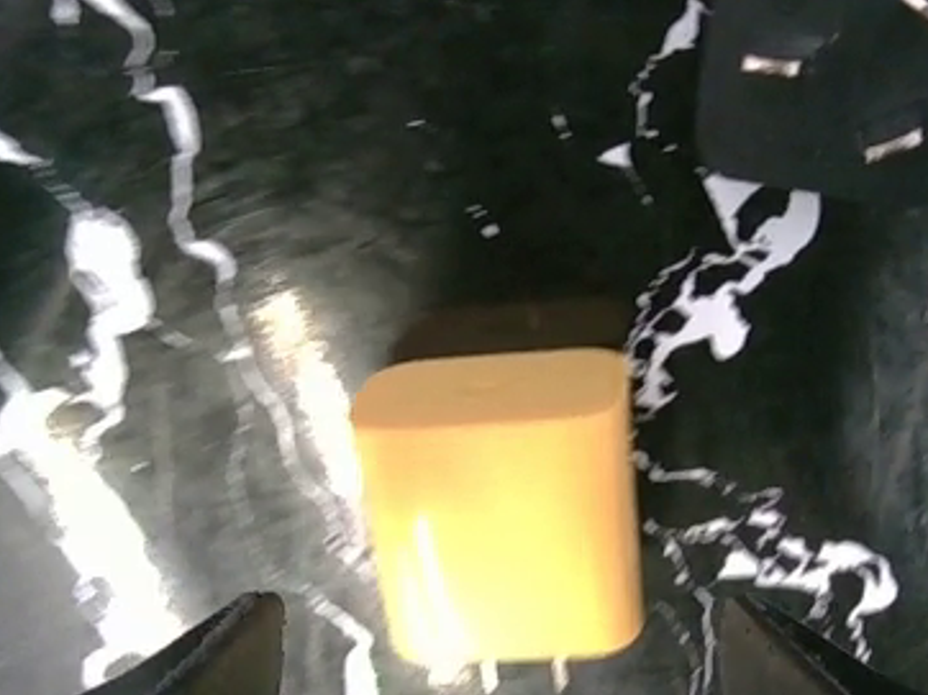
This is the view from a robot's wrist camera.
**Question:** Is the black three-prong plug @ (860, 39) farther from the gripper's fingertips than 0.14 meters, taking the shortest straight path?
**Answer:** no

**Question:** So in this shot, is the black three-prong plug @ (860, 39) right or left of the orange plug @ (496, 514)?
**Answer:** right

**Question:** From the black three-prong plug @ (860, 39), which vertical direction in the image leads to the orange plug @ (496, 514)? Say up or down.
**Answer:** down

